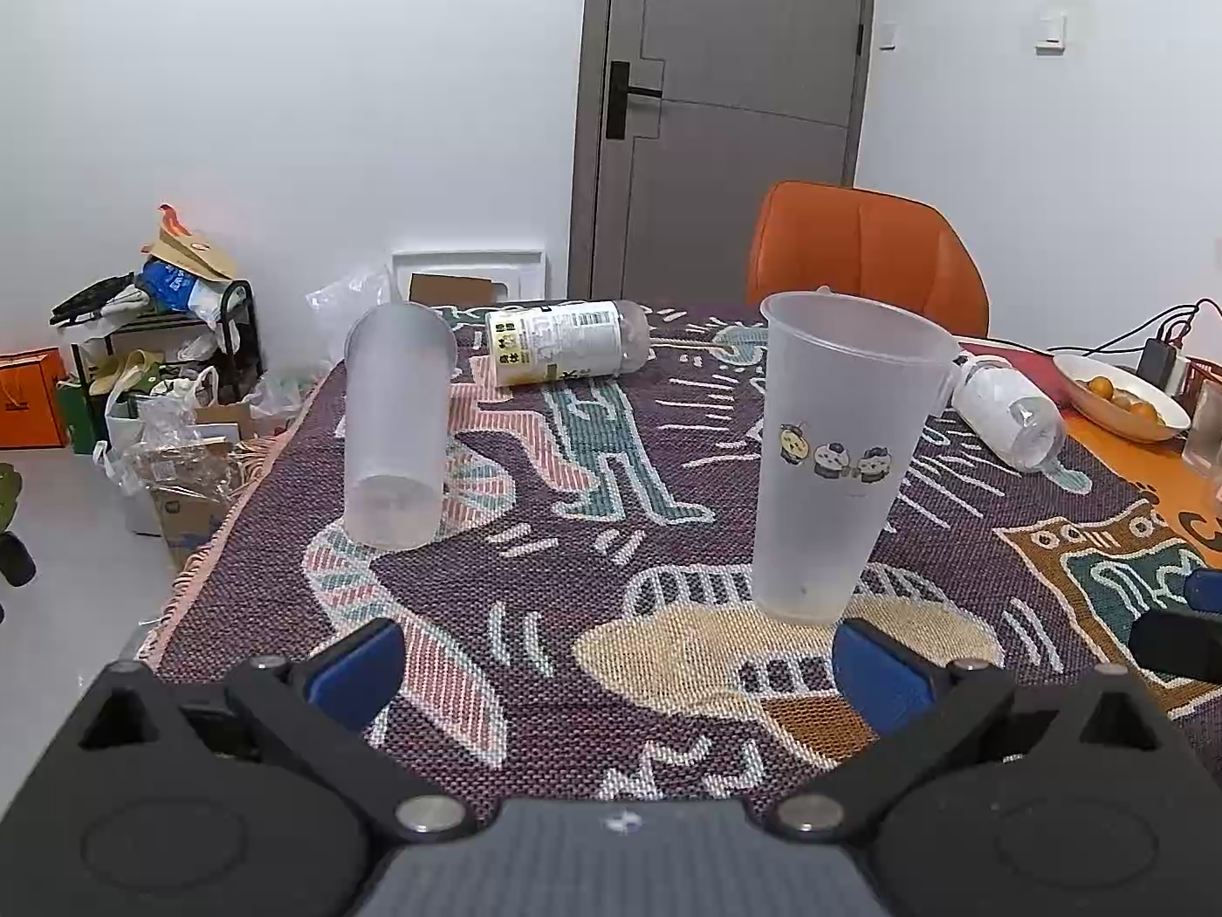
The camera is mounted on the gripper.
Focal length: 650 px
From the image, estimate how long the labelled bottle located at (563, 341) really is. Measure in millimeters. Tell me briefly.
Answer: I'd say 134 mm.
narrower than 80 mm, the labelled bottle located at (563, 341)? (Y/N)
Answer: Y
Which has more distance from the camera: the frosted plastic cup located at (854, 375) or the patterned cloth? Tell me briefly.
Answer: The patterned cloth, it's more distant.
